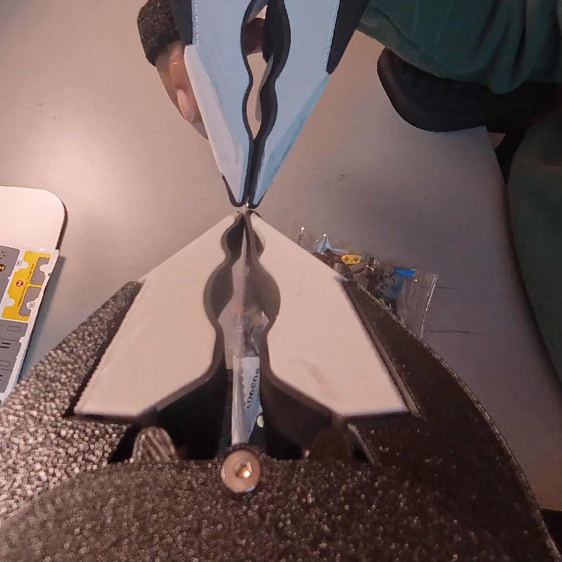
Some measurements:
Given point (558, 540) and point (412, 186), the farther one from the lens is point (412, 186).
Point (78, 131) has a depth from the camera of 0.316 meters.
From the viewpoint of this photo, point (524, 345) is 0.304 meters away.
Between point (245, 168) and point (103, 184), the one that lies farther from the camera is point (103, 184).
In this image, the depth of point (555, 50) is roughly 0.299 meters.
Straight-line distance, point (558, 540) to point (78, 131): 0.497 meters.
